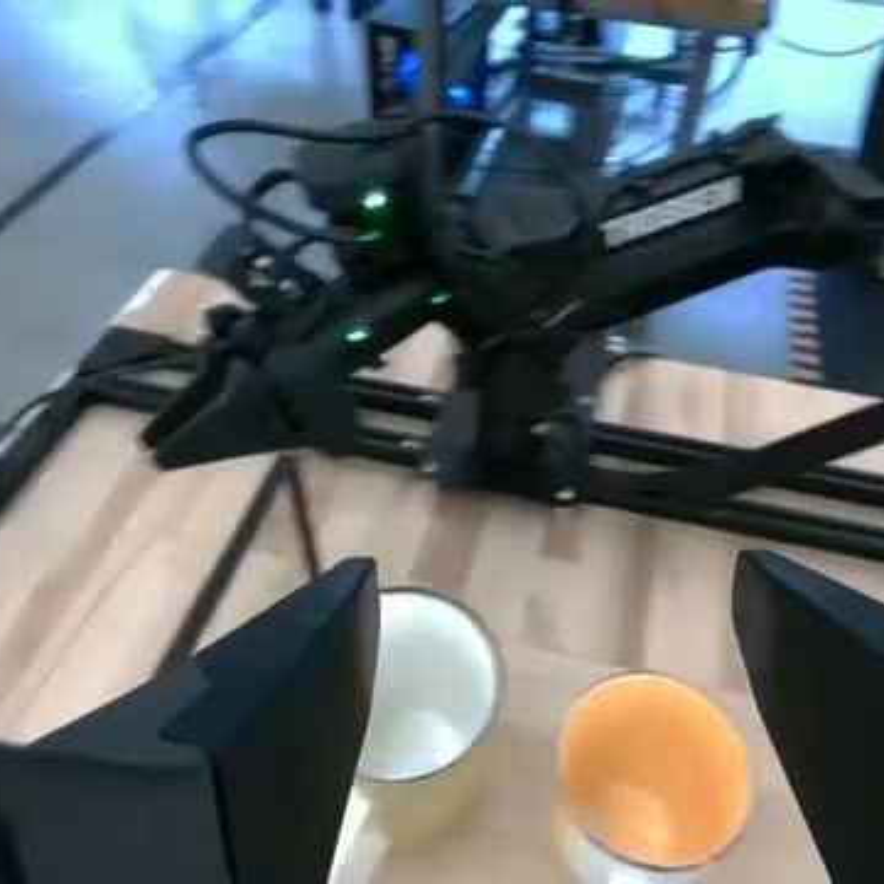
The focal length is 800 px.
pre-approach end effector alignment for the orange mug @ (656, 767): Right 2.8 inches and down 8.0 inches.
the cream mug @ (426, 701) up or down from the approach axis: Down.
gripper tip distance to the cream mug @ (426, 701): 10.1 inches.
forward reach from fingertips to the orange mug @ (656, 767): 7.6 inches.
